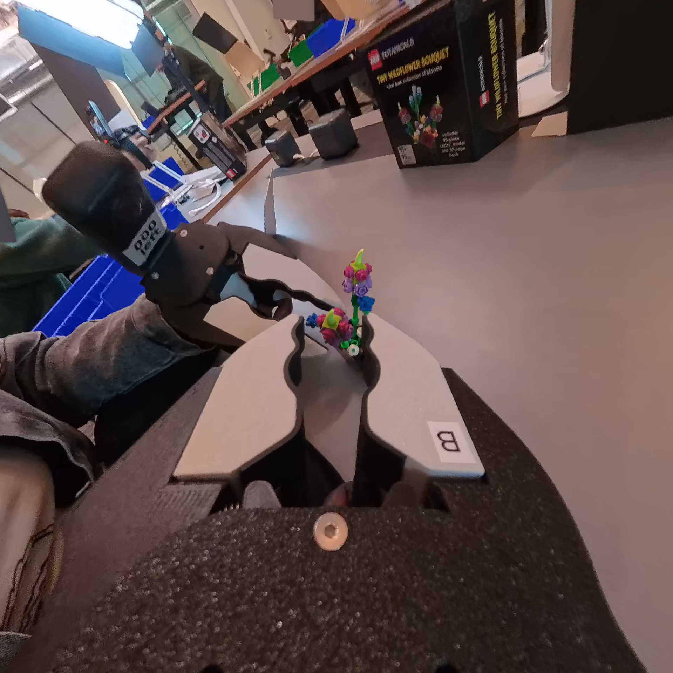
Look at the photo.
**What's the camera's distance to the point at (666,456), in metres? Roughly is fine. Format: JSON**
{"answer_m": 0.12}

**Say the depth of the point at (590,303). (Unit: metres) Roughly is fine. Format: JSON**
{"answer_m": 0.17}

**Which one's nearer, the point at (632,636) or the point at (226,304)? Format: JSON**
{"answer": "point at (632,636)"}

